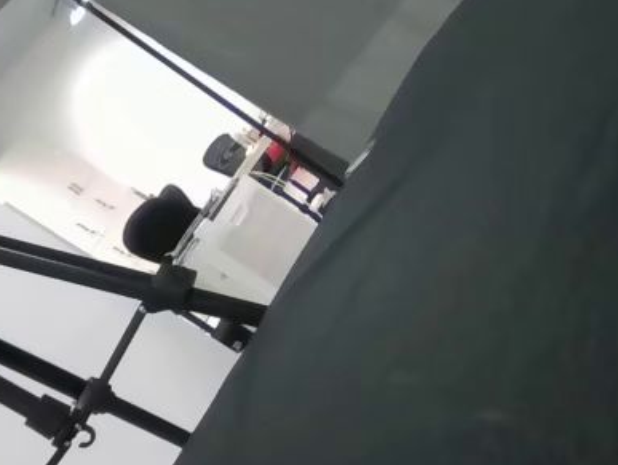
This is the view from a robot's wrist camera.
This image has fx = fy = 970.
Input: Between the point at 93,321 and the point at 460,443, what's closest to the camera? Tell me briefly.
Output: It looks like the point at 460,443 is nearer.
Input: what depth is the point at pixel 585,373 at
Tell me briefly.
Output: 0.7 feet.
Input: In terms of distance to the camera, which is greater: the point at 609,253 or the point at 90,326? Tell me briefly.
Output: The point at 90,326 is deeper.
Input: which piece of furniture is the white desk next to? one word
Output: chair
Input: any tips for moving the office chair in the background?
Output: hold the backrest and roll it slowly
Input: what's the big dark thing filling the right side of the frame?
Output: dark grey-green fabric
